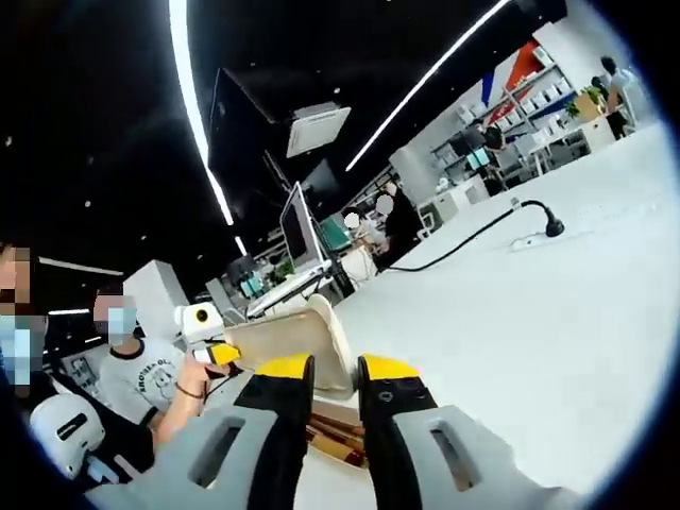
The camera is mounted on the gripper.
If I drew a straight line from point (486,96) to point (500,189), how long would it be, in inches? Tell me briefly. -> Point (486,96) and point (500,189) sit about 87.5 inches from each other.
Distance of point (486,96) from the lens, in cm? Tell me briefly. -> In this image, the depth of point (486,96) is roughly 294.1 centimetres.
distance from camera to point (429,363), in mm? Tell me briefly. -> Point (429,363) has a depth from the camera of 194 millimetres.
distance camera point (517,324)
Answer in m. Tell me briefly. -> The distance from the camera to point (517,324) is 0.155 metres.
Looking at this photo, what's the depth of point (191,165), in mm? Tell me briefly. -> Measured from the camera, point (191,165) is 2443 millimetres away.
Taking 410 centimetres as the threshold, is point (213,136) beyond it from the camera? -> nope
